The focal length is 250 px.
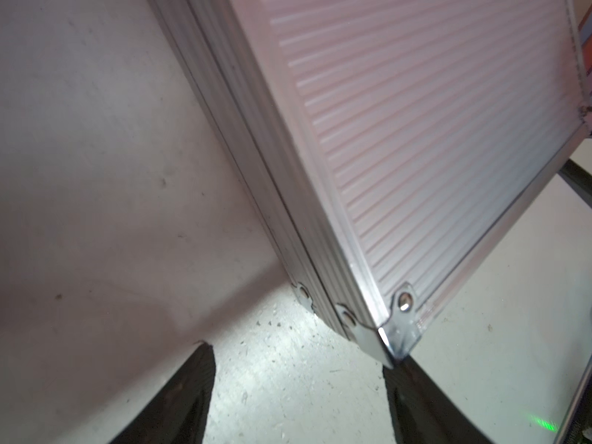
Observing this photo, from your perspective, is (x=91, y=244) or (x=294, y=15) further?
(x=91, y=244)

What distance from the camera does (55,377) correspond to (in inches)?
3.55

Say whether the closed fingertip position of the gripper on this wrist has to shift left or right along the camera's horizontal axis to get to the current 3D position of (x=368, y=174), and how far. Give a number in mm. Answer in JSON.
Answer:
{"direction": "right", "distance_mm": 23}

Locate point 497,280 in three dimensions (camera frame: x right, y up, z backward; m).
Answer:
(0.180, -0.049, -0.225)

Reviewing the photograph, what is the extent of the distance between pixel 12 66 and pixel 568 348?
501 mm

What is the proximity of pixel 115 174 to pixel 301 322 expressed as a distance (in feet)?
0.35

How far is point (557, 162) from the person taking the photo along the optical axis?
0.14 metres

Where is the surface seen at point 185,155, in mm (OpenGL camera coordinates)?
(-49, 28, -109)

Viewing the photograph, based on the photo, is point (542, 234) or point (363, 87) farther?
point (542, 234)

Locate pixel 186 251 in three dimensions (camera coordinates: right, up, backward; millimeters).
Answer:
(-48, -12, -109)

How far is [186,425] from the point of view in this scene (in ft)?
0.27

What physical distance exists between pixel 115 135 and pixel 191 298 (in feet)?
0.23

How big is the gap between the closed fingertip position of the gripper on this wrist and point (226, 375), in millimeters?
43

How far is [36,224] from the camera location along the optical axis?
0.287ft

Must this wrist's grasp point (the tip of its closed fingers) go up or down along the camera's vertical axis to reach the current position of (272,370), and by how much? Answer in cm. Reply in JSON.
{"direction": "down", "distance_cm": 2.2}

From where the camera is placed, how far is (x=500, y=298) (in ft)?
0.74

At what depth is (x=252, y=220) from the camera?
123 millimetres

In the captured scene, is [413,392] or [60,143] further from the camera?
[60,143]

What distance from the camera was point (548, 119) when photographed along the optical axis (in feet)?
0.43

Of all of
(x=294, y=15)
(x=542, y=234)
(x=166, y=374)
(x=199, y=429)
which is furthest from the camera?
(x=542, y=234)

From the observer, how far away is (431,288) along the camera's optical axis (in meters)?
0.09

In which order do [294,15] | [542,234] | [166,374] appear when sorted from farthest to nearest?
[542,234] → [166,374] → [294,15]

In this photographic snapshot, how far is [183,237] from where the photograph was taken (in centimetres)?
10.9

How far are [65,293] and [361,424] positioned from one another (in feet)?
0.55

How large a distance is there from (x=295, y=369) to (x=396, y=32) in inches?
5.78

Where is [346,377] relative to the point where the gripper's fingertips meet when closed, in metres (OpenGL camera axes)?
(0.031, -0.038, -0.054)

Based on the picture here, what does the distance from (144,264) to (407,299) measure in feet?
0.33
